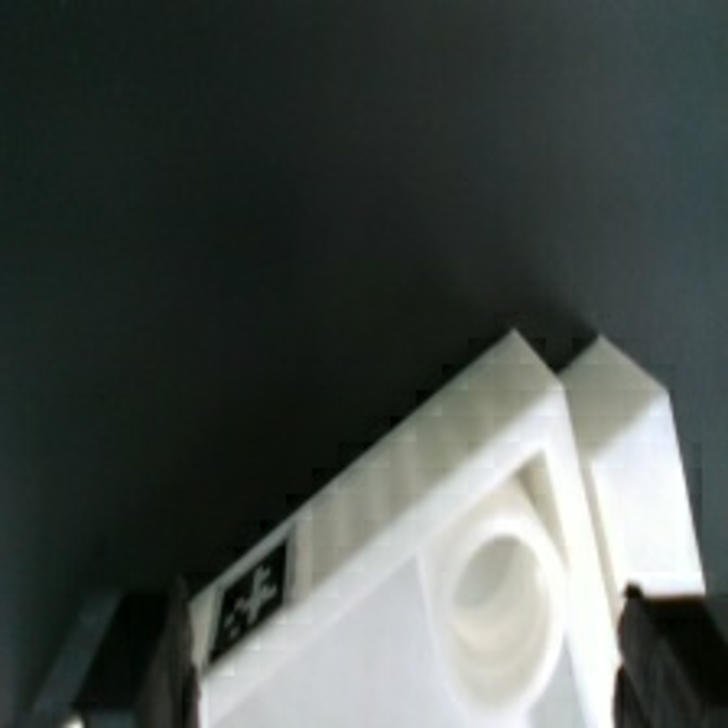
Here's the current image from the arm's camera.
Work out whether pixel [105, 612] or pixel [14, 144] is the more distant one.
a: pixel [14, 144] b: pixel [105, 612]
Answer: a
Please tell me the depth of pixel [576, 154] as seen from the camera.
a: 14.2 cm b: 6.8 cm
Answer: a
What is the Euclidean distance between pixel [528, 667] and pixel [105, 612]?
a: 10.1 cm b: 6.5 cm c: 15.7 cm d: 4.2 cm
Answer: a
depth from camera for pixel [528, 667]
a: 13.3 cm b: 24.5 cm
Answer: a
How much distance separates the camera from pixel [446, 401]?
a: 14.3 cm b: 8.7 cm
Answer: a
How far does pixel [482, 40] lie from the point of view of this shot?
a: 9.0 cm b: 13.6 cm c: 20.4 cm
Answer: b
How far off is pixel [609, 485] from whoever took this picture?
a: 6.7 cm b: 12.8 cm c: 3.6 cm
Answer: b
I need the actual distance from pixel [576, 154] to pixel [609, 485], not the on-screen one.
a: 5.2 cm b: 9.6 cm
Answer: a
